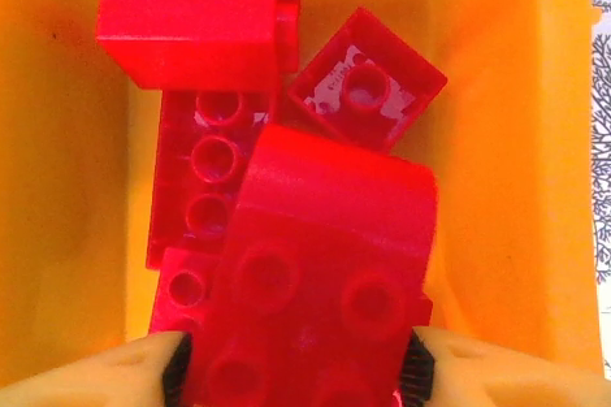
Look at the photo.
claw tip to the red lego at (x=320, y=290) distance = 2 cm
